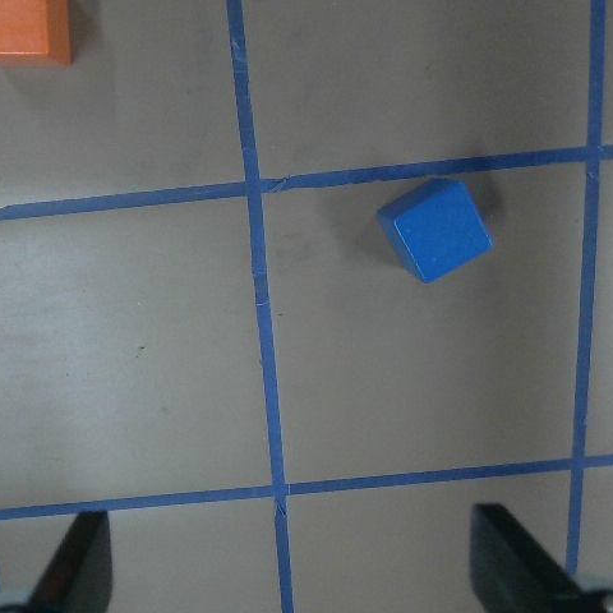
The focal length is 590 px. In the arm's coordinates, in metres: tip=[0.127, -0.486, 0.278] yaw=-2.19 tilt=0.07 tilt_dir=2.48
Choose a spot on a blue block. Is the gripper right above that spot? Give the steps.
Blue block: pixel (437, 233)
Going straight down, the gripper lands at: (260, 314)
Gap right in the picture ≈ 0.110 m
Gap up in the picture ≈ 0.061 m
Picture right, in the arm's axes = (cos(yaw), sin(yaw)) = (cos(-2.19), sin(-2.19)) = (-0.580, -0.814)
Picture up, in the arm's axes = (-sin(yaw), cos(yaw)) = (0.814, -0.580)
Move = gap right × picture right + gap up × picture up = 0.110 × (-0.580, -0.814) + 0.061 × (0.814, -0.580) = (-0.014, -0.125) m
Goal = tip + move = (0.127, -0.486) + (-0.014, -0.125) = (0.113, -0.611) m
Distance to move = √((-0.014)² + (-0.125)²) = 0.126 m
Lined up (within 0.02 m)? 0.126 ≥ 0.02, so no
